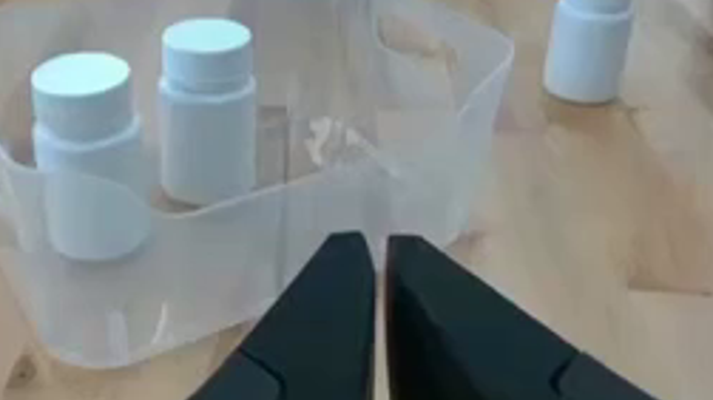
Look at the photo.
In this photo, with respect to the bottle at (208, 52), does the white cap at (80, 80) appear left or right? left
Is the white cap at (80, 80) narrow enough for the fingers, given they open to 0.06 m? Answer yes or no. yes
